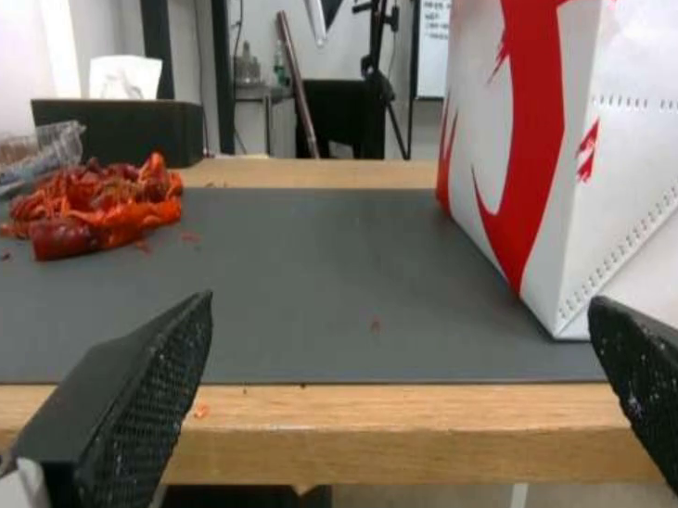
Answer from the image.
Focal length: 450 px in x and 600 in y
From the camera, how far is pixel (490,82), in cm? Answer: Approx. 30.0cm
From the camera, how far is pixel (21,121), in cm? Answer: Approx. 80.0cm
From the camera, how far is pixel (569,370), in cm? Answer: Approx. 20.6cm
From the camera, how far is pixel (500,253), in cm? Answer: Approx. 29.6cm
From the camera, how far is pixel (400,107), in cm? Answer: Approx. 262.1cm
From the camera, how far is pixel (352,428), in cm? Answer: Approx. 17.8cm
